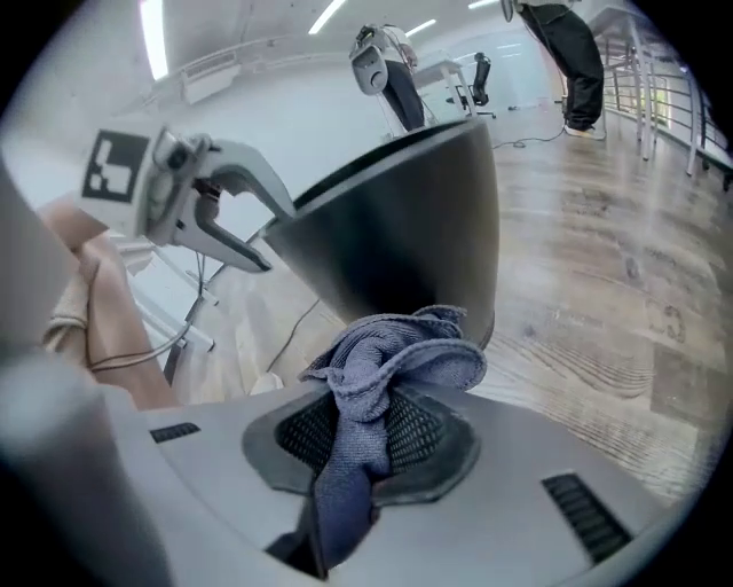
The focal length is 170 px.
direct distance the surface at [325, 319]–the crumpled blue-grey cloth near [389, 366] = 35 cm.
direct distance the surface at [388, 338]–the surface at [286, 170] = 360 cm.
direct distance the surface at [337, 347]–the surface at [515, 214] = 51 cm.
direct distance the surface at [394, 402]–the surface at [241, 225] = 345 cm.
range to the crumpled blue-grey cloth near [389, 366] = 9 cm.
the surface at [394, 402] depth value = 8 cm.
depth order the surface at [325, 319] vs the surface at [286, 170] - farther = The surface at [286, 170].
